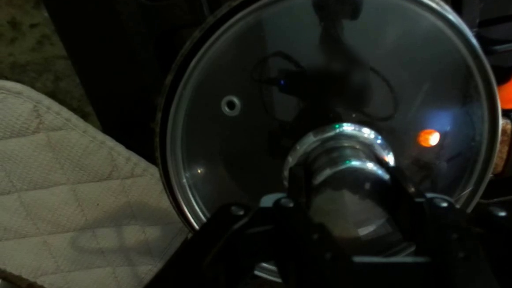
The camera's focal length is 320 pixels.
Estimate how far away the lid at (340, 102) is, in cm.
17.4
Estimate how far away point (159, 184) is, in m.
0.29
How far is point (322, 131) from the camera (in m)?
0.17
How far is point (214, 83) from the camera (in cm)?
17.2
